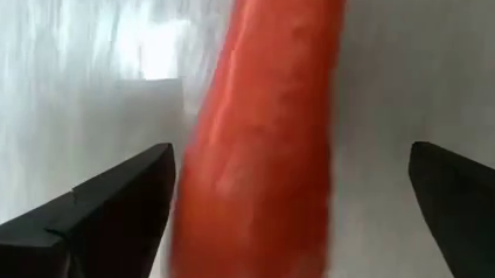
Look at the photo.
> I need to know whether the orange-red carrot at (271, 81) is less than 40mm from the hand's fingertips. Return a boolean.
True
